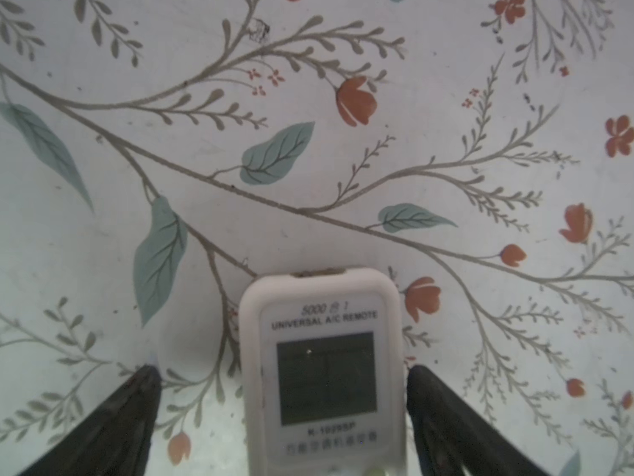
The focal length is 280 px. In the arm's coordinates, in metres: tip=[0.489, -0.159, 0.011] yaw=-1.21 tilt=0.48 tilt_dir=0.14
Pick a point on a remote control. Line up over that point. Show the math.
Remote control: pixel (320, 363)
Where the gripper would land: (280, 383)
Error right in the picture: about 0.010 m
Error up in the picture: about 0.010 m
Picture right, in the arm's axes = (cos(yaw), sin(yaw)) = (cos(-1.21), sin(-1.21)) = (0.353, -0.936)
Picture up, in the arm's axes = (-sin(yaw), cos(yaw)) = (0.936, 0.353)
Move = error right * picture right + error up * picture up = 0.010 * (0.353, -0.936) + 0.010 * (0.936, 0.353) = (0.013, -0.006) m
Goal = tip + move = (0.489, -0.159) + (0.013, -0.006) = (0.502, -0.165) m
Length of the move = sqrt(0.013^2 + (-0.006)^2) = 0.014 m
Lined up to begin with (within 0.02 m)? 0.014 < 0.02, so yes
